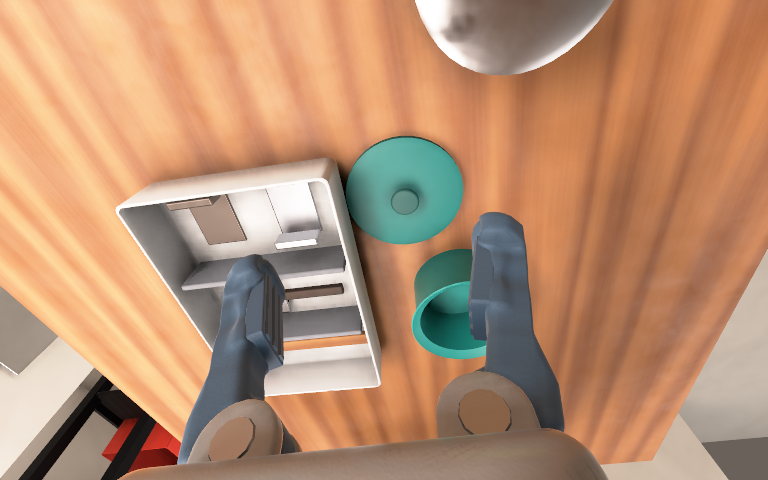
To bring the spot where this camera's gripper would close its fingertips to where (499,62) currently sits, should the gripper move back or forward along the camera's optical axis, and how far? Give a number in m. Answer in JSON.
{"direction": "forward", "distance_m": 0.038}

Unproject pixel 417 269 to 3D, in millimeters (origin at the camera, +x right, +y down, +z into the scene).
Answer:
(37, 33, 361)

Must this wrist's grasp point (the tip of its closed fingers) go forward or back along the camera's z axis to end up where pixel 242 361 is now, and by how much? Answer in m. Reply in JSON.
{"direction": "back", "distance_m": 0.038}

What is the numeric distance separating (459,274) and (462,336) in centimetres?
9.6

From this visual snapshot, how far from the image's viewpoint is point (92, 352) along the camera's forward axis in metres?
0.44

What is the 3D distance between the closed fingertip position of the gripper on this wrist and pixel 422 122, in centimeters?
18.7

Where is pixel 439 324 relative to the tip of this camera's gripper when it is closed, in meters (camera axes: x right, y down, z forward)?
(0.069, 0.092, 0.253)

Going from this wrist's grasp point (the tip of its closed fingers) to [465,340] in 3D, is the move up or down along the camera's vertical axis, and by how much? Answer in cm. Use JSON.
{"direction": "down", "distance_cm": 10.6}

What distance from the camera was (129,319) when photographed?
407 mm

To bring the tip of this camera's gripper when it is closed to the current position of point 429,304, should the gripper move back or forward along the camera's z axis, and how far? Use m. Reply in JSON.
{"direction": "forward", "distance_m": 0.264}

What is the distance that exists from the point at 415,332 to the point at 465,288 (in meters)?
0.08

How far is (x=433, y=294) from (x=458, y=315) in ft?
0.36

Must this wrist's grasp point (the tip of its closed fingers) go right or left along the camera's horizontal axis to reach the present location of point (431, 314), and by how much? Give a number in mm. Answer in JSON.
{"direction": "right", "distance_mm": 60}

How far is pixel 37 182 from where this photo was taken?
30.4cm

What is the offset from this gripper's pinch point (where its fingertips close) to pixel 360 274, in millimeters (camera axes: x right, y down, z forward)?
(-21, 30, 220)

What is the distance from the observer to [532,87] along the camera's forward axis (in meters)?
0.26

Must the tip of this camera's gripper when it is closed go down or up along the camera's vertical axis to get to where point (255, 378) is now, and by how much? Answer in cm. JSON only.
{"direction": "down", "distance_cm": 3.0}

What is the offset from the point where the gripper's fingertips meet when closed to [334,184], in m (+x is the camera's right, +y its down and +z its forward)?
(-0.037, -0.052, 0.146)

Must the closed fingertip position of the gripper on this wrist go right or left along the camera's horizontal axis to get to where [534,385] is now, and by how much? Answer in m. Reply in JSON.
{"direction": "right", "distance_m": 0.034}

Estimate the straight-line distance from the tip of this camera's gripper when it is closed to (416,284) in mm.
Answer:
239
